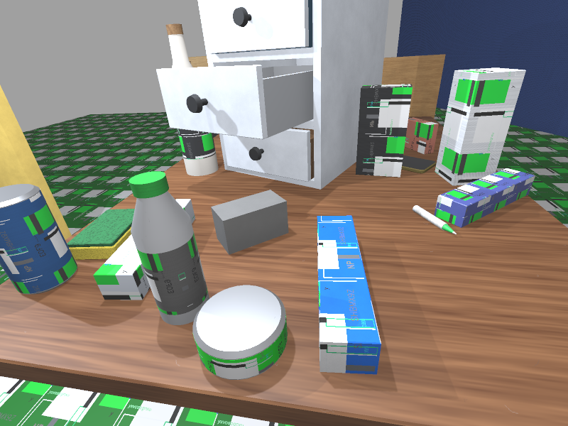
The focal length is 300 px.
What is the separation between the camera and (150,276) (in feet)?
0.925

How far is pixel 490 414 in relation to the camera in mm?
219

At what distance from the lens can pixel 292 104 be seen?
0.482 meters

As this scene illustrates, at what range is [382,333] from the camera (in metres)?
0.286

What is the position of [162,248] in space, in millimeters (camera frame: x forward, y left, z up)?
(264, 108, -31)

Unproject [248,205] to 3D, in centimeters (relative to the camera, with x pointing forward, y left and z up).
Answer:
(42.2, 5.0, 1.1)

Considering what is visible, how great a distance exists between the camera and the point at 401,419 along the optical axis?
0.721ft

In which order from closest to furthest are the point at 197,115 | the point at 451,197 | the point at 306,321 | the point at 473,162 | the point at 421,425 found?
the point at 421,425 < the point at 306,321 < the point at 451,197 < the point at 197,115 < the point at 473,162

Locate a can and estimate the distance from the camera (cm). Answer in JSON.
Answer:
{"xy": [241, 331], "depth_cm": 25.5}

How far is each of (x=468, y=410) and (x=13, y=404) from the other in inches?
46.82

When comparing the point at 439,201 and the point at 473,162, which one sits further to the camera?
the point at 473,162

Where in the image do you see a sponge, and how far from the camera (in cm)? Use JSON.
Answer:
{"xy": [103, 235], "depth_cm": 42.4}

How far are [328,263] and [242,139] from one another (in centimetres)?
39.8

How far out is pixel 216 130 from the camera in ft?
1.578

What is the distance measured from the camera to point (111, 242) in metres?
0.406

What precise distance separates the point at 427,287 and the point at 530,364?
10.6cm

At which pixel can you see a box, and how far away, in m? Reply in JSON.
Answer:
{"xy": [421, 135], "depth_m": 0.728}

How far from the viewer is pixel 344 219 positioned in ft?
1.311

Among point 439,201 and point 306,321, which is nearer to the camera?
point 306,321

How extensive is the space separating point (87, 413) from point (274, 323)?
0.904 metres
